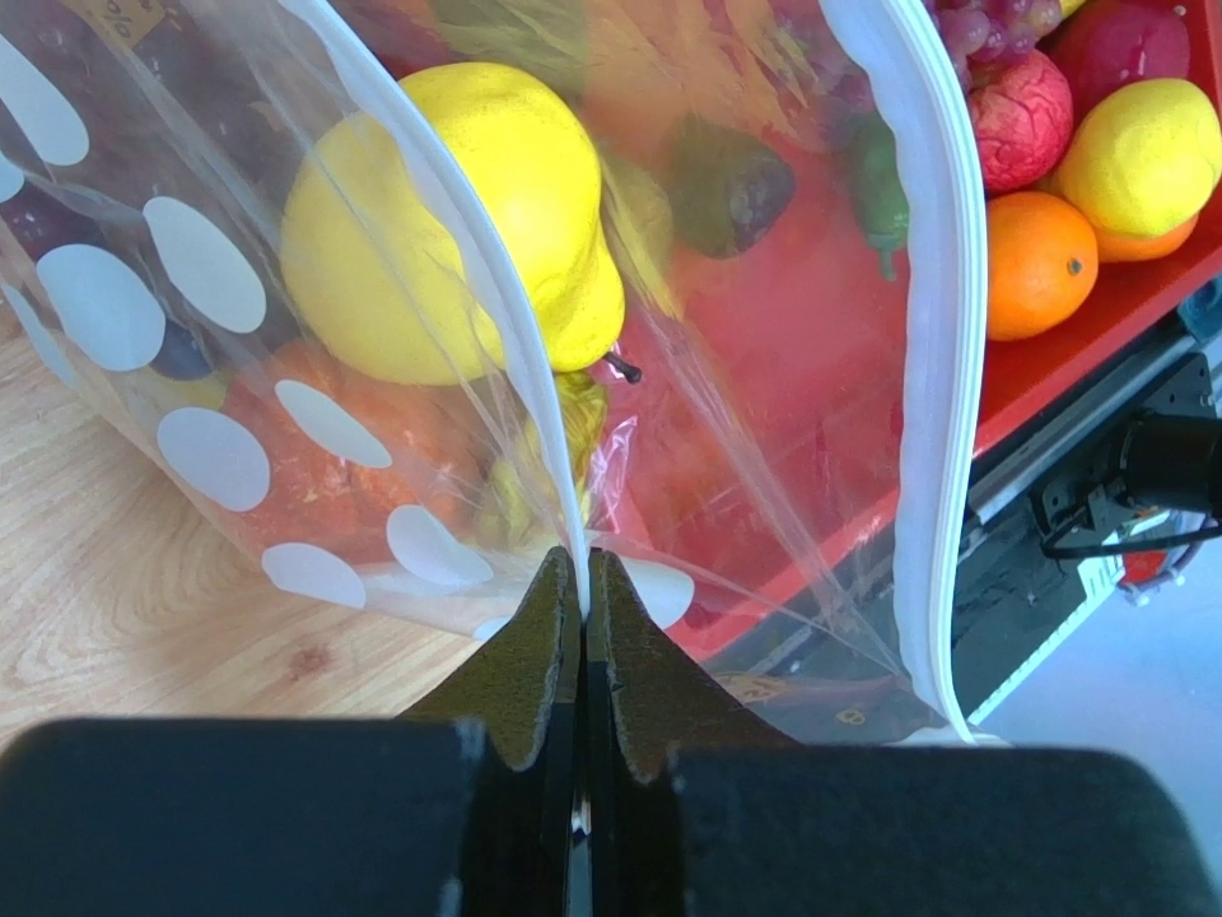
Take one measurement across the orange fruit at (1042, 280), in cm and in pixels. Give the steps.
Physical size ≈ 6.8 cm
Edge pixels: (1042, 192), (1042, 331)
Apparent size = 331 - 192 = 139 px
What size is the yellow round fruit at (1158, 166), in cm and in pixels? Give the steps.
Physical size ≈ 6.9 cm
Edge pixels: (1093, 110), (1203, 206)
Apparent size = √((1203 - 1093)² + (206 - 110)²) = 146 px
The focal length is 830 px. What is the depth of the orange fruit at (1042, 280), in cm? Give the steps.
Depth = focal length · physical size / apparent size = 830 · 6.8 / 139 = 40.6 cm
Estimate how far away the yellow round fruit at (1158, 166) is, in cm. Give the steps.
Depth = focal length · physical size / apparent size = 830 · 6.9 / 146 = 39.2 cm
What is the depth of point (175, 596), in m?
0.303
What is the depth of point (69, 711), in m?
0.291
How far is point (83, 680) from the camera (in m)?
0.292
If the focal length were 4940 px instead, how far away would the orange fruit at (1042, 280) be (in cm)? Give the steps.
Depth = focal length · physical size / apparent size = 4940 · 6.8 / 139 = 241.7 cm
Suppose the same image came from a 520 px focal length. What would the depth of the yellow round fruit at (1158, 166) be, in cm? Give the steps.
Depth = focal length · physical size / apparent size = 520 · 6.9 / 146 = 24.6 cm
